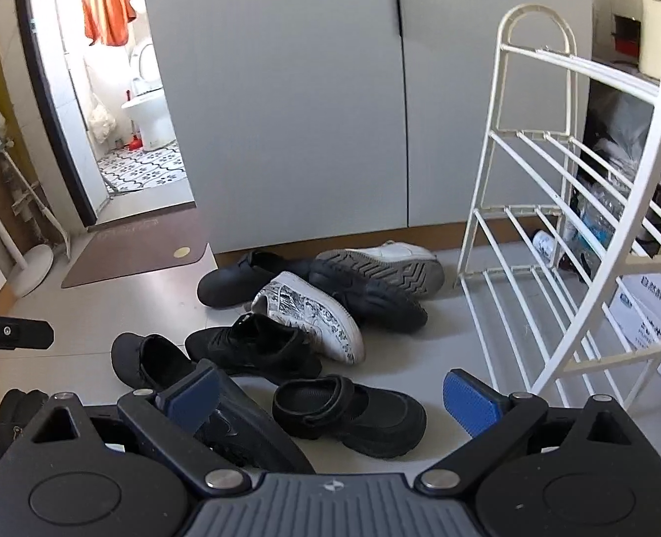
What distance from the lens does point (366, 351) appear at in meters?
0.732

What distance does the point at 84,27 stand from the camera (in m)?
2.074

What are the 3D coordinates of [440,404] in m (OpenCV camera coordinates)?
(0.202, 0.248, 0.617)

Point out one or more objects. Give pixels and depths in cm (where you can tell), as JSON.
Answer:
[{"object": "white patterned sneaker", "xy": [310, 314], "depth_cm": 69.8}, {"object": "black strap clog", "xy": [351, 412], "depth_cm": 55.0}, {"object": "white shoe sole-up", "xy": [383, 261], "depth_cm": 80.9}, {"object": "empty white wire shoe rack", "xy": [581, 227]}, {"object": "black lace sneaker", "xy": [253, 344]}]

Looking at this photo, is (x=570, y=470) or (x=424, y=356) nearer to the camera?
(x=570, y=470)

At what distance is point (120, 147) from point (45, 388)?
2575 millimetres

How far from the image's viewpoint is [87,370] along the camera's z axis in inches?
29.98

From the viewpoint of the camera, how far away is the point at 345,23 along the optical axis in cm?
63.3

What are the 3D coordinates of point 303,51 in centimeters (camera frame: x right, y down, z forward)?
(-5.7, -44.9, 66.2)

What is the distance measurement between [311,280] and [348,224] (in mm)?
196

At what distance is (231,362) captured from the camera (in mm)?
666

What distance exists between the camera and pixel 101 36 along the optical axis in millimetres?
2167

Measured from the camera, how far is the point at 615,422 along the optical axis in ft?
0.215

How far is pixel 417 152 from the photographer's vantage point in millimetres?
807

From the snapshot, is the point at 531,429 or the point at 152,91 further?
the point at 152,91

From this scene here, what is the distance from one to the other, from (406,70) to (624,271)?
0.613 metres

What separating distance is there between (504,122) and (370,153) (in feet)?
1.141

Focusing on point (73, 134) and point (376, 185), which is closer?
point (376, 185)
